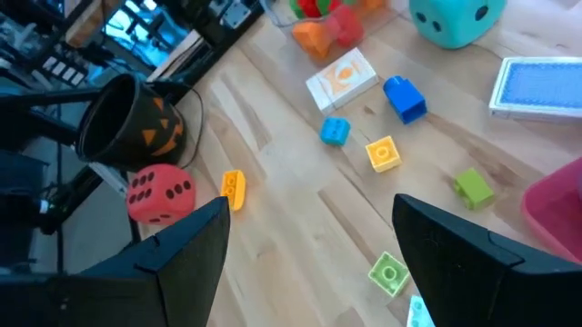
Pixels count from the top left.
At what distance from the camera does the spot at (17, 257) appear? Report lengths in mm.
about 2537 millimeters
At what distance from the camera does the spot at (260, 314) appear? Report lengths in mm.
about 376 millimeters
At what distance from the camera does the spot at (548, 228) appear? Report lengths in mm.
about 267 millimeters
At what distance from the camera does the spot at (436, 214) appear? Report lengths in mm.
about 86 millimeters
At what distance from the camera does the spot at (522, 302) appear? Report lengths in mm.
about 55 millimeters
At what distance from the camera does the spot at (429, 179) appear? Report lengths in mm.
about 336 millimeters
